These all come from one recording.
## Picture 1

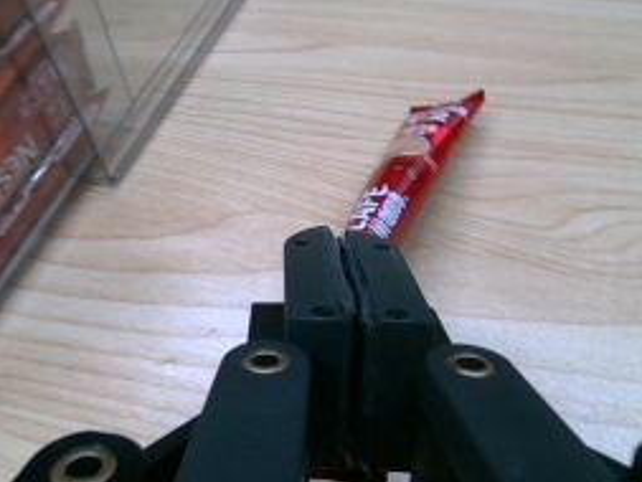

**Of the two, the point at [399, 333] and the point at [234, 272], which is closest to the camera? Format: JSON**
{"answer": "point at [399, 333]"}

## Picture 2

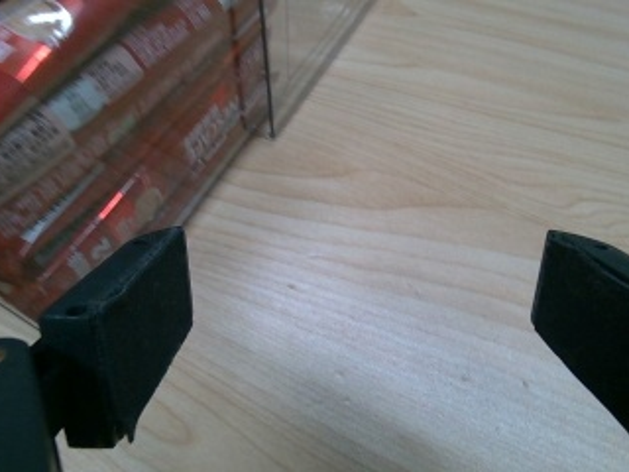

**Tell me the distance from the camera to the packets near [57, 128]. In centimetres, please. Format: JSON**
{"answer_cm": 10.6}

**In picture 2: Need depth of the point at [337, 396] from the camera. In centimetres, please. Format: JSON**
{"answer_cm": 13.9}

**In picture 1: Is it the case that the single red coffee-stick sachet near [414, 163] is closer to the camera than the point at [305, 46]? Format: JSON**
{"answer": true}

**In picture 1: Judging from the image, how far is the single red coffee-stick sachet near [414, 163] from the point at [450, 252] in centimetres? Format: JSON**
{"answer_cm": 2.7}

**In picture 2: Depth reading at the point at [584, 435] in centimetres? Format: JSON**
{"answer_cm": 13.2}

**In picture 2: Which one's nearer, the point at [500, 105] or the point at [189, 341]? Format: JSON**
{"answer": "point at [189, 341]"}

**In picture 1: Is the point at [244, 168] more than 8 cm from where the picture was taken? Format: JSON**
{"answer": true}

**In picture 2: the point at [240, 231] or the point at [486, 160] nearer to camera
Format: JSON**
{"answer": "point at [240, 231]"}

